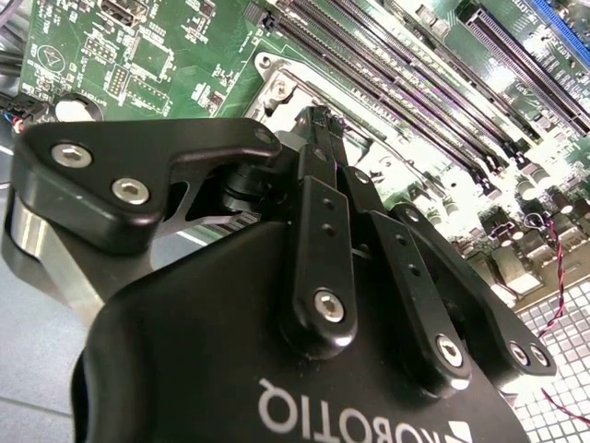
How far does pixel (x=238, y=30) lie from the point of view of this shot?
Roughly 6.3 inches
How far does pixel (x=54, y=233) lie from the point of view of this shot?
Roughly 2.9 inches
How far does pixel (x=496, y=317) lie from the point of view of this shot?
Roughly 3.9 inches
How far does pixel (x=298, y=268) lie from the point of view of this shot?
Roughly 3.0 inches
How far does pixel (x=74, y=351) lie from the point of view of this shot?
Roughly 6.2 inches
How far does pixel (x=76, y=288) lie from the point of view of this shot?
Roughly 2.9 inches
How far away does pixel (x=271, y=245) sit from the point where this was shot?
Roughly 3.4 inches
